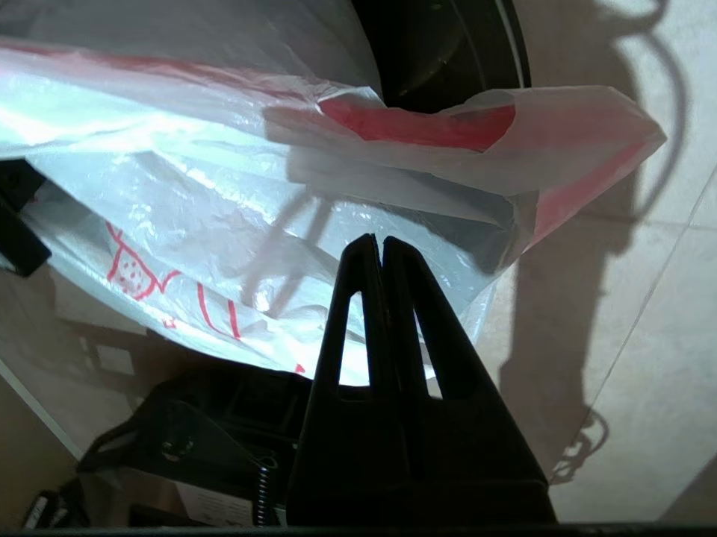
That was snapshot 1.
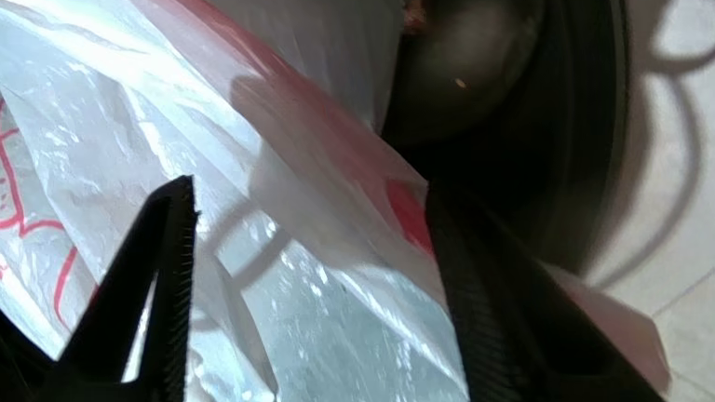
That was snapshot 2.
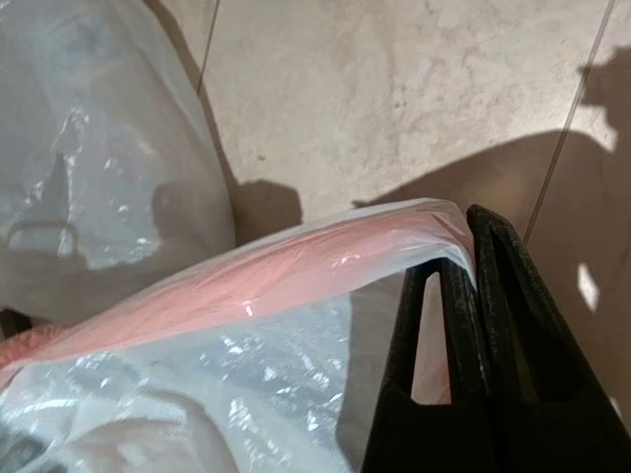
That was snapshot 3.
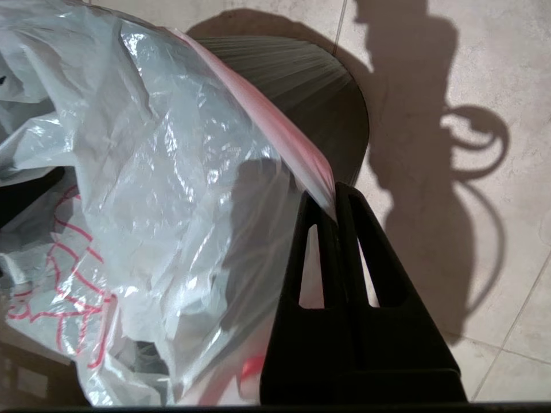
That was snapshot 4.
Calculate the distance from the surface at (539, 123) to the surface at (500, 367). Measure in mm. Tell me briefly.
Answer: About 327 millimetres.
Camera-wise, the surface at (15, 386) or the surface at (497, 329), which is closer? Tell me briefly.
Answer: The surface at (497, 329), I think.
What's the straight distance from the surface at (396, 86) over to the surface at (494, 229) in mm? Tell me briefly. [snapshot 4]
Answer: Approximately 204 millimetres.
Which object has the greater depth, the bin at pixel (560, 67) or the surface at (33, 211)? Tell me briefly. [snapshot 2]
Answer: I'd go with the bin at pixel (560, 67).
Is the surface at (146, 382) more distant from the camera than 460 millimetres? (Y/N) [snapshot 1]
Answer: Y
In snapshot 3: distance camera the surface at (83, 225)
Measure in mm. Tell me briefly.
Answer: It's about 477 millimetres away.
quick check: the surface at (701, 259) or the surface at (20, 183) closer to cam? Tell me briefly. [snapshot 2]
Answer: The surface at (20, 183) is closer to the camera.
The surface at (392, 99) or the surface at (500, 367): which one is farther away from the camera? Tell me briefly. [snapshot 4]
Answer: It would be the surface at (500, 367).
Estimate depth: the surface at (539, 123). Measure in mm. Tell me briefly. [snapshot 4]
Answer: Approximately 365 millimetres.
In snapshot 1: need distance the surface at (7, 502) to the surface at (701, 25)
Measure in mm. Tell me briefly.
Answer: Straight line: 1358 millimetres.
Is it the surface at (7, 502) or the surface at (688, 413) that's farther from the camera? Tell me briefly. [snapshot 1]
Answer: Farther: the surface at (7, 502)
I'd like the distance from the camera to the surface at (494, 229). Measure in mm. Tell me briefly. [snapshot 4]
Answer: About 417 millimetres.
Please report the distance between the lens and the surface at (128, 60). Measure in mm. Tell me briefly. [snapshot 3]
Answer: That's 493 millimetres.
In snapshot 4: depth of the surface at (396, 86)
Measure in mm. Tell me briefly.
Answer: I'd say 396 millimetres.
